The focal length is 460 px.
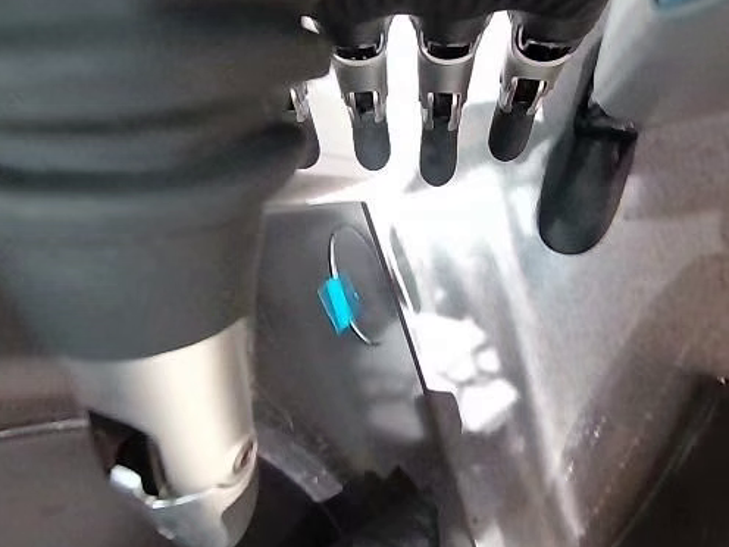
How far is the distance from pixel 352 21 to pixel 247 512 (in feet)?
0.301

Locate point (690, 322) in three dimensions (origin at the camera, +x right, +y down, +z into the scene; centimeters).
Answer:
(33.5, 5.1, 46.9)

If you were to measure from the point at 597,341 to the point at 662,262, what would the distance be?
10.5 centimetres

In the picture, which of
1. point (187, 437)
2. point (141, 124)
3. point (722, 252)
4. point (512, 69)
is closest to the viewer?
point (141, 124)

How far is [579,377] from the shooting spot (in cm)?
51.7

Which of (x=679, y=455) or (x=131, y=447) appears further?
(x=679, y=455)

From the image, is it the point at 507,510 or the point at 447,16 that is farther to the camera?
the point at 507,510

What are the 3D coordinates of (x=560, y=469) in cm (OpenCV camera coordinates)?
(23.5, 23.5, 54.7)

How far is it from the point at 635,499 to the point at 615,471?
3.9cm

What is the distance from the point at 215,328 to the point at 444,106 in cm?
11.3

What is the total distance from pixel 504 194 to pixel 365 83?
0.409 metres

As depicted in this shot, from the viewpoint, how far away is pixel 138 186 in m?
0.050

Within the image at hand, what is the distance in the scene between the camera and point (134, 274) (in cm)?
5.6

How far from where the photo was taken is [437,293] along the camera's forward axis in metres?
0.553

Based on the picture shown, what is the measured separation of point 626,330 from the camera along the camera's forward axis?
1.614ft

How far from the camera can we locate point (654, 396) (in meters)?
0.492

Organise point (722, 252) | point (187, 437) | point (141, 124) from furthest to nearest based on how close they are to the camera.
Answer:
point (722, 252) > point (187, 437) > point (141, 124)

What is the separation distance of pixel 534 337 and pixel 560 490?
0.194 metres

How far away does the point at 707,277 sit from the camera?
459 mm

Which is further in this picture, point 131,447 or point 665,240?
point 665,240

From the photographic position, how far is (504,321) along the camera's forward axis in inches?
21.12

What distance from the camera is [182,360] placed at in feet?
0.212

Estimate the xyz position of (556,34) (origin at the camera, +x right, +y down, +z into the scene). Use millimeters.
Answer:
(41, -51, 98)
